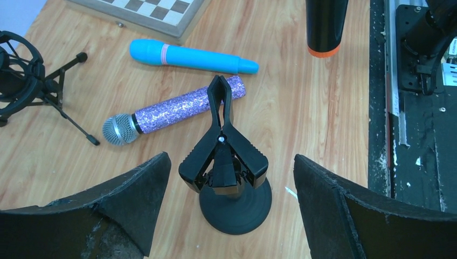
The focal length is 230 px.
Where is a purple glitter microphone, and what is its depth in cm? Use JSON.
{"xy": [124, 126], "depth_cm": 35.9}
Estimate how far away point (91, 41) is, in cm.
47.6
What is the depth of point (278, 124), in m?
0.399
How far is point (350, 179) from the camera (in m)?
0.362
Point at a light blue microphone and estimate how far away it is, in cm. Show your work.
Pixel: (153, 52)
Edge pixels: (130, 47), (256, 72)
Span in the image = √((256 - 130)² + (72 - 47)²) = 128 px
Real span ≈ 23.2 cm
Depth = focal length · real span / span in the image = 230 · 23.2 / 128 = 41.7 cm
